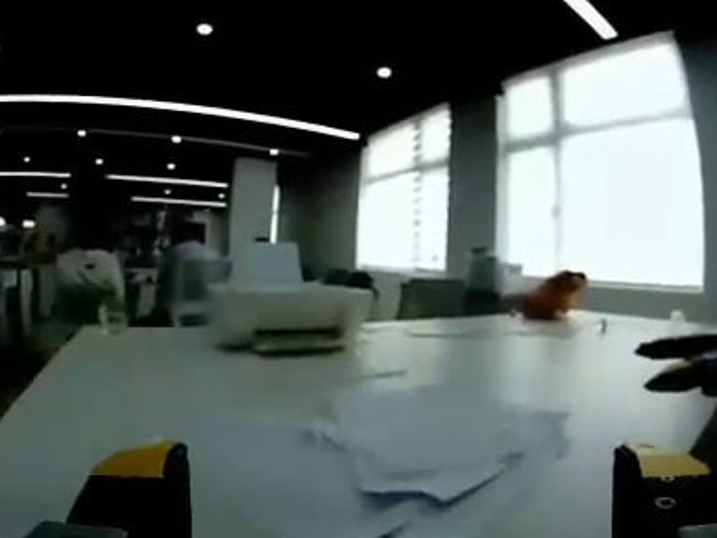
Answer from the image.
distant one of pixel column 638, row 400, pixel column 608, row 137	Pixel column 608, row 137
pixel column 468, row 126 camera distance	337 centimeters
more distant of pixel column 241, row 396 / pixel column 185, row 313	Pixel column 185, row 313
